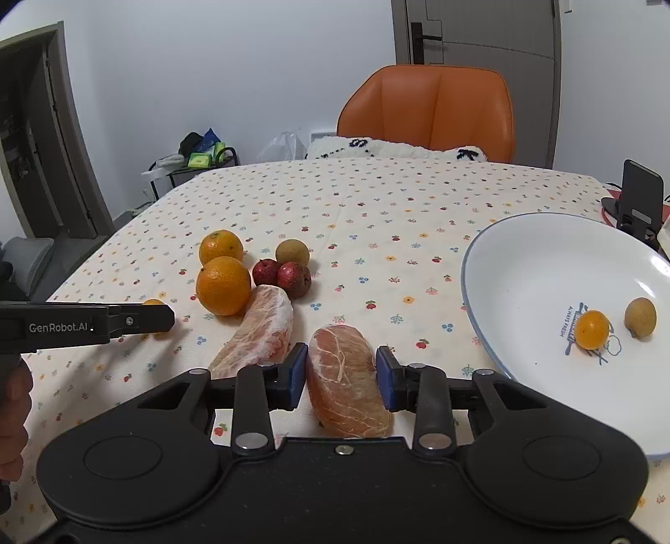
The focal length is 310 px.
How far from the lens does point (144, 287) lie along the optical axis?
252 mm

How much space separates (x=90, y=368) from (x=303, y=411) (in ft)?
0.581

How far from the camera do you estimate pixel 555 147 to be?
1.313 meters

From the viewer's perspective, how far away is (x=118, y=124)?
1733 mm

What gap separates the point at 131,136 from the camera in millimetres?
1784

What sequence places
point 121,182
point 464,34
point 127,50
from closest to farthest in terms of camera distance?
point 464,34
point 127,50
point 121,182

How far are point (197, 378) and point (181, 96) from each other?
2.150 metres

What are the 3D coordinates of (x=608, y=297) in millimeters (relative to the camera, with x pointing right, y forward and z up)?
(198, 172, -16)

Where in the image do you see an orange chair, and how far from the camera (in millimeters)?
(431, 113), 697 millimeters

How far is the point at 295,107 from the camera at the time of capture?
1548mm

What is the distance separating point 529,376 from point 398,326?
0.284 ft

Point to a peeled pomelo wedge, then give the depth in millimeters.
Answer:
(346,389), 115 millimeters

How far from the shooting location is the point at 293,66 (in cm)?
139.8

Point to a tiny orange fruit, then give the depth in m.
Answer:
[591, 329], 0.137 m

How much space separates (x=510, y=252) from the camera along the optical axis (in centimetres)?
20.0

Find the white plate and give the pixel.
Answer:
(524, 268)

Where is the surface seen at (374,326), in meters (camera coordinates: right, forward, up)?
(0.018, 0.193, -0.032)

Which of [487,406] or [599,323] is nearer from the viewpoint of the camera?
[487,406]

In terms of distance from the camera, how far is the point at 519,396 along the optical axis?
7.3 cm

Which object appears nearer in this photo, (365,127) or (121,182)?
(365,127)

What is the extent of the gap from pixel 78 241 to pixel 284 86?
96.88 inches
